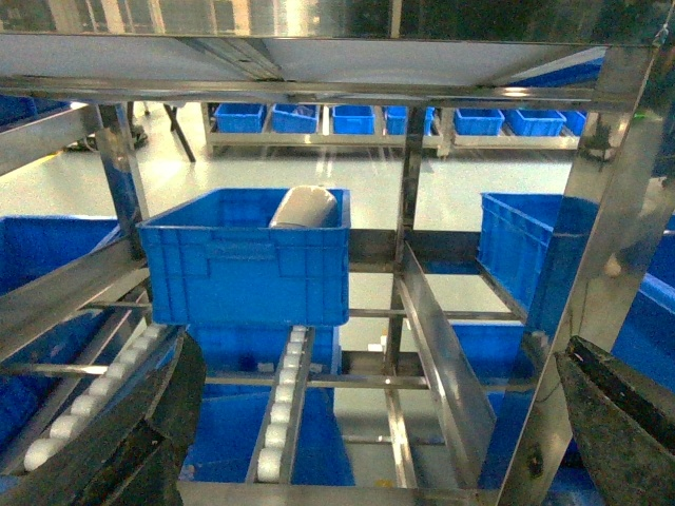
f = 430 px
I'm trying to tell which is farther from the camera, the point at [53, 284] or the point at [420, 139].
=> The point at [420, 139]
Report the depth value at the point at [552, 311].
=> 255 mm
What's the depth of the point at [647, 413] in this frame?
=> 75 mm
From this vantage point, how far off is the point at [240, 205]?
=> 1030 mm
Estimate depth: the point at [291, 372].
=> 575 mm
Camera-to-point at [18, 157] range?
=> 715 mm
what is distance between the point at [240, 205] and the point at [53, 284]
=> 422 mm
